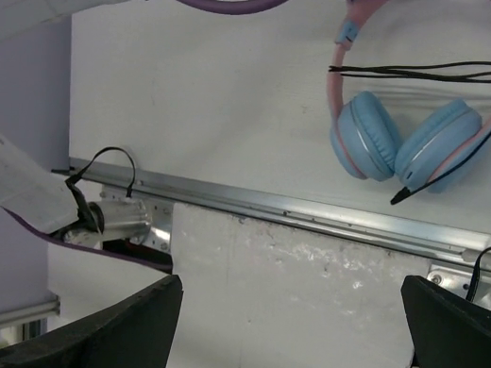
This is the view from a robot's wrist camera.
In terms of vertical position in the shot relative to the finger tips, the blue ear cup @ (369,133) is further up.
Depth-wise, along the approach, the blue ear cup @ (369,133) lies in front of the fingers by 20 centimetres.
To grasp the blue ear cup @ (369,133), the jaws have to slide right.
